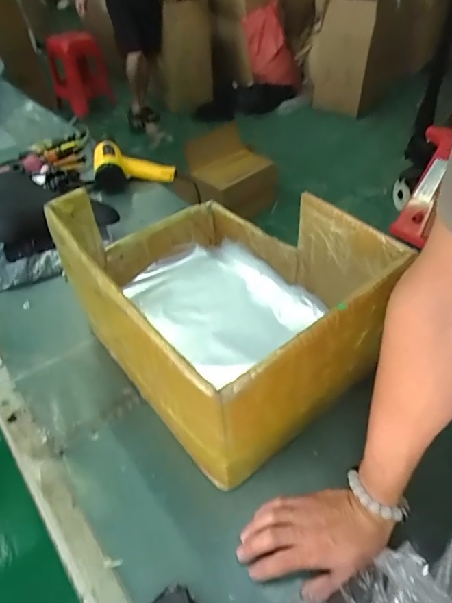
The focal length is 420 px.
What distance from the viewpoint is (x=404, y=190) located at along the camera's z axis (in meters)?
2.185

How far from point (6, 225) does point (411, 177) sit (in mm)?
1908

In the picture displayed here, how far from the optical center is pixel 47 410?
596 millimetres

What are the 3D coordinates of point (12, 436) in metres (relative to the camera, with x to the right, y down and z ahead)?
(-0.287, 0.182, 0.568)

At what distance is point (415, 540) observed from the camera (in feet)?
1.610

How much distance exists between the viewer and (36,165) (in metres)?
1.062

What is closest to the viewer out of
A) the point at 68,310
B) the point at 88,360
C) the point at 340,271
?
the point at 340,271

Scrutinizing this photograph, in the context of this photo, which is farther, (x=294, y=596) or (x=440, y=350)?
(x=294, y=596)

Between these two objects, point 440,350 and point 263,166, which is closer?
point 440,350

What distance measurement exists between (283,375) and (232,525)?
219 mm

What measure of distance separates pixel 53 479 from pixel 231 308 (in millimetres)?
355

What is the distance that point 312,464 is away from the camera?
54.5 cm

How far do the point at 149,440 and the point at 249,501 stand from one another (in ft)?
0.492

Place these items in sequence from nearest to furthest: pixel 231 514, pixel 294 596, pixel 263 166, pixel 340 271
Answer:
pixel 294 596 → pixel 231 514 → pixel 340 271 → pixel 263 166

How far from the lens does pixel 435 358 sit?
14.01 inches

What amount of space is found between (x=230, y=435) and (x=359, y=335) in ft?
0.616

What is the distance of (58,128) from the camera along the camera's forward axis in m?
1.503

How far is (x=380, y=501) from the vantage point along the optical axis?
1.452 feet

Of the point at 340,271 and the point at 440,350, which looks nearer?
the point at 440,350

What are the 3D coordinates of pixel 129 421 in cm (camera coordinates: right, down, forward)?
(-13.4, 16.6, 58.4)

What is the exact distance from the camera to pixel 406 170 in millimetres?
2180

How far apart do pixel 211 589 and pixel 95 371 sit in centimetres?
33.8

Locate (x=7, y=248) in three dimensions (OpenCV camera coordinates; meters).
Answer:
(-0.419, -0.102, 0.811)
